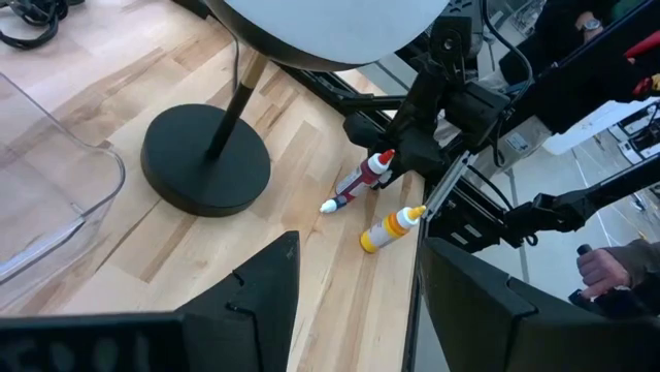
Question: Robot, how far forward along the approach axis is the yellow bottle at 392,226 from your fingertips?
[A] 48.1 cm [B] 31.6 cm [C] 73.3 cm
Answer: B

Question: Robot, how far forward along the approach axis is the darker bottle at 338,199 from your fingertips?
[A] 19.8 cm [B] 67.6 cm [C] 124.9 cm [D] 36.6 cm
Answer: D

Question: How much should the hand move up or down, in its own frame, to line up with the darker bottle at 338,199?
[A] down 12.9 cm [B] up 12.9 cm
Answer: A

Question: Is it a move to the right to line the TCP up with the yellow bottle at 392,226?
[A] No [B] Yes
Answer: B

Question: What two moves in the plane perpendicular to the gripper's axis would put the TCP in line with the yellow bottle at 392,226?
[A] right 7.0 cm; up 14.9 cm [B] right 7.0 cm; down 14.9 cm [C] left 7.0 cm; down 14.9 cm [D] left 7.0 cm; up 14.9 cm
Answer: B

